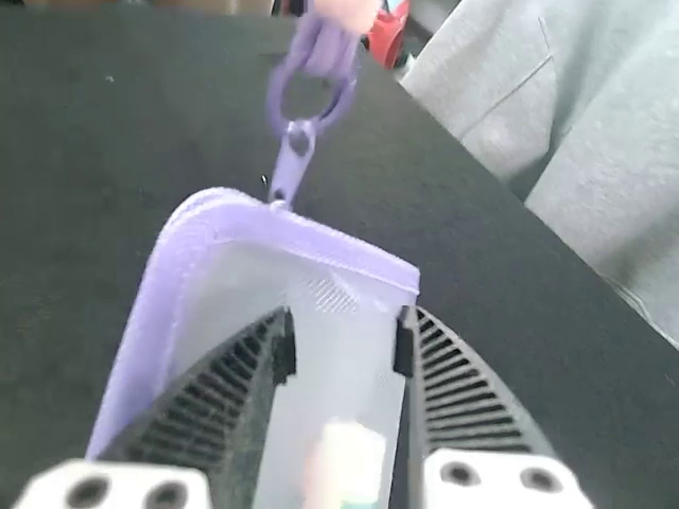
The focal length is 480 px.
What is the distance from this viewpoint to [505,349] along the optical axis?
36.6 centimetres

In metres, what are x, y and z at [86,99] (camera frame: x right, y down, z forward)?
(-0.222, -0.135, 0.434)

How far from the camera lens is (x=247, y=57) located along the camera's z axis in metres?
0.565

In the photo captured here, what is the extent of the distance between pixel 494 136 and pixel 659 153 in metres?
0.195

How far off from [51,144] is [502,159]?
53.9 cm

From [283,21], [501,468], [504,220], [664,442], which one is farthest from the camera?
[283,21]

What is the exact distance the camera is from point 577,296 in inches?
16.93

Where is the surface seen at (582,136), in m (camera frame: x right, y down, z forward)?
(0.305, -0.138, 0.589)

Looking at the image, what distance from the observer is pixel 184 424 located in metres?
0.093

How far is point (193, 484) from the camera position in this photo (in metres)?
0.075

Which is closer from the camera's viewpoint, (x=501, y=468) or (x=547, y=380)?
(x=501, y=468)

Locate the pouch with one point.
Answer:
[317, 282]

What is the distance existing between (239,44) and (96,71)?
0.180 metres

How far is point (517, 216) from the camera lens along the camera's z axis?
0.491 m

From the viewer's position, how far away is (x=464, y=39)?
25.93 inches

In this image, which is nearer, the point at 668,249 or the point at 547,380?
the point at 547,380

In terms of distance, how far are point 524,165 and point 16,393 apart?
0.613 m

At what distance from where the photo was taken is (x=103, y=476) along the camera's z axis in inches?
2.96
